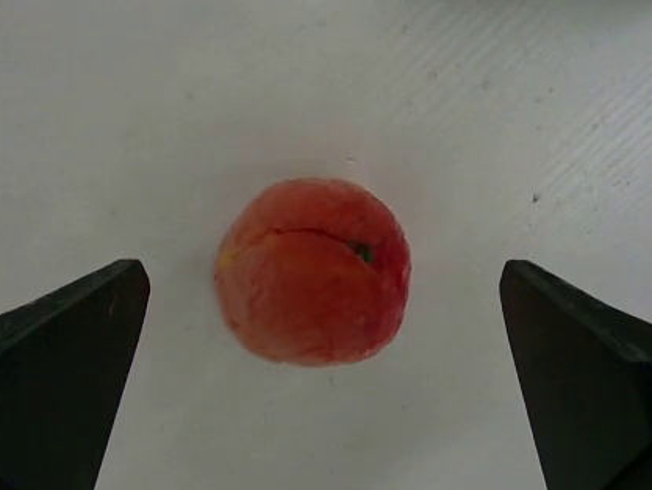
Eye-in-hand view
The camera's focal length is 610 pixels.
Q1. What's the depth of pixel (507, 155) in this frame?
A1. ~23.1 centimeters

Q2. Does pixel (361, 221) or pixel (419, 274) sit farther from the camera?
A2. Pixel (419, 274)

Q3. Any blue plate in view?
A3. Nope

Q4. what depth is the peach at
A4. ~18.8 centimeters

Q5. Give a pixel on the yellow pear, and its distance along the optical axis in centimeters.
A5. No yellow pear in view

